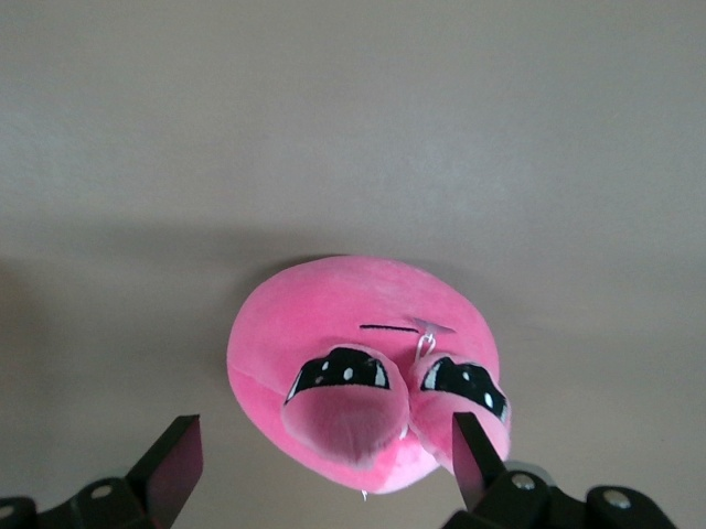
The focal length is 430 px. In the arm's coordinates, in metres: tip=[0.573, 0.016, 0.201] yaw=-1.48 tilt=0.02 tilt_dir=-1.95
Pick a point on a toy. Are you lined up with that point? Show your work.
Toy: at (353, 320)
Where the gripper would land: (329, 396)
Offset right in the picture ≈ 0.012 m
Offset up in the picture ≈ 0.019 m
Picture right, in the arm's axes = (cos(yaw), sin(yaw)) = (cos(-1.48), sin(-1.48)) = (0.091, -0.996)
Picture up, in the arm's axes = (-sin(yaw), cos(yaw)) = (0.996, 0.091)
Move = offset right × picture right + offset up × picture up = 0.012 × (0.091, -0.996) + 0.019 × (0.996, 0.091) = (0.020, -0.010) m
New position = tip + move = (0.573, 0.016) + (0.020, -0.010) = (0.593, 0.006) m
Distance to move = √(0.020² + (-0.010)²) = 0.022 m
Lined up (within 0.02 m)? 0.022 ≥ 0.02, so no
